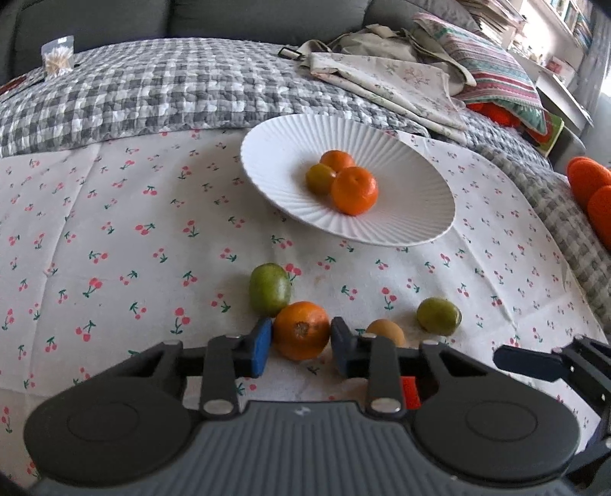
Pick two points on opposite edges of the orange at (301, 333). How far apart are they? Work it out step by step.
Physical size ≈ 3.1 cm
Endpoints: (301, 301), (301, 360)
Size in the image = 360 − 301 = 59 px
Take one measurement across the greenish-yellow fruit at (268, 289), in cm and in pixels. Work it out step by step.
Physical size ≈ 2.6 cm
Endpoints: (248, 288), (290, 291)
Size in the image = √((290 − 248)² + (291 − 288)²) = 42 px
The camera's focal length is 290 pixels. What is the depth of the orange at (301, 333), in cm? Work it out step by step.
Depth = focal length × physical size / size in the image = 290 × 3.1 / 59 = 15.2 cm
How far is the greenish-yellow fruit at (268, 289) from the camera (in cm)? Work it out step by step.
Depth = focal length × physical size / size in the image = 290 × 2.6 / 42 = 18.0 cm
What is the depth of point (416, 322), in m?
0.20
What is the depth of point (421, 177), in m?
0.29
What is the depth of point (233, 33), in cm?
58.2
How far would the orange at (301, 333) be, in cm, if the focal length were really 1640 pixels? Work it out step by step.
Depth = focal length × physical size / size in the image = 1640 × 3.1 / 59 = 86.2 cm
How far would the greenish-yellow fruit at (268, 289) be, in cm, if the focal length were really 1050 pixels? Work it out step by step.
Depth = focal length × physical size / size in the image = 1050 × 2.6 / 42 = 65.0 cm
